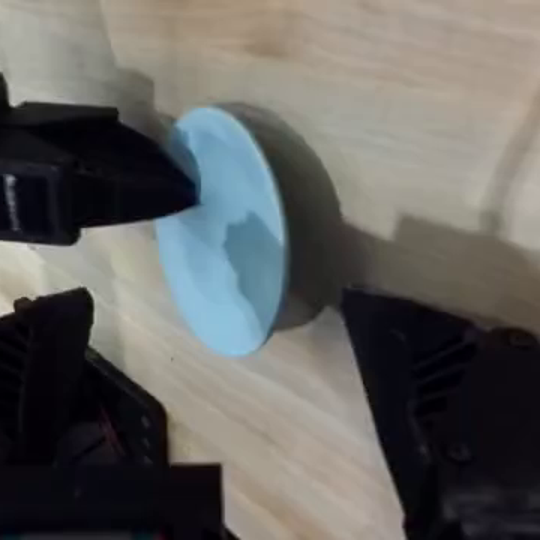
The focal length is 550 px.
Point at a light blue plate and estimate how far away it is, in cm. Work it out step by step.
Location: (222, 240)
Endpoints: (222, 110), (222, 353)
Size in pixels = 353 - 110 = 243 px
Real size ≈ 11.4 cm
Distance = focal length · real size / size in pixels = 550 · 11.4 / 243 = 25.8 cm
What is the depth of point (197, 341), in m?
0.33
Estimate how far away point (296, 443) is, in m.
0.29
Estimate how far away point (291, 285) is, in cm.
25.6
